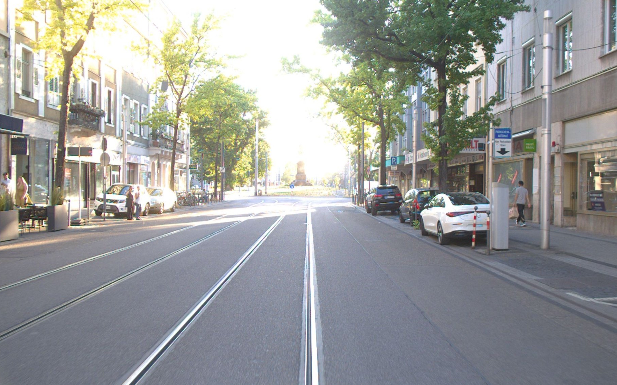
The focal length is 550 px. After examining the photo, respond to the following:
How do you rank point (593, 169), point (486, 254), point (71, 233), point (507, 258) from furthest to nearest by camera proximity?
point (593, 169), point (71, 233), point (486, 254), point (507, 258)

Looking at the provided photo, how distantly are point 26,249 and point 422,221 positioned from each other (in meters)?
12.5

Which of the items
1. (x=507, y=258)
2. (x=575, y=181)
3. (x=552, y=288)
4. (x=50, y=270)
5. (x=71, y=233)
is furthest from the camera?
(x=575, y=181)

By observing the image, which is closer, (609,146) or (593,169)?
(609,146)

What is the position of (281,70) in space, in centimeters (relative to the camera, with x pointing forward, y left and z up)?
(3720, 184, 796)

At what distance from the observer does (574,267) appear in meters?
11.0

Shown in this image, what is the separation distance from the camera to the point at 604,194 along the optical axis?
18942mm

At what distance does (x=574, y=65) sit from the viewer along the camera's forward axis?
19.3m

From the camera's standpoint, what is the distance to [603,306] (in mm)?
7699

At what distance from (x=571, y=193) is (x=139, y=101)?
33664 millimetres

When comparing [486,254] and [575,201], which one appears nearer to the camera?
[486,254]

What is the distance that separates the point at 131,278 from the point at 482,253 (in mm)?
8720

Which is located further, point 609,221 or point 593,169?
point 593,169

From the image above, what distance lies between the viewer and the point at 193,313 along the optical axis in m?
6.85

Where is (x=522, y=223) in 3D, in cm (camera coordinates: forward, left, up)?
(2127, -836, -118)

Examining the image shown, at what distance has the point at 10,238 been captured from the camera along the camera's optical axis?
15.7 metres

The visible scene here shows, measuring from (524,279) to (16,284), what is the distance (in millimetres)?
8634

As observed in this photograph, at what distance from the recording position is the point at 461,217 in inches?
611

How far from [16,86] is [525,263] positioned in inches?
931

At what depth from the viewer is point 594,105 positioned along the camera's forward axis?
17926mm

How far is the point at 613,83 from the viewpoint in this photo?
16.8 meters

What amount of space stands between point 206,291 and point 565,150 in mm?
16600

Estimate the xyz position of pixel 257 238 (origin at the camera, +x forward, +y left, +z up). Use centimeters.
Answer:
(1675, 157, -133)
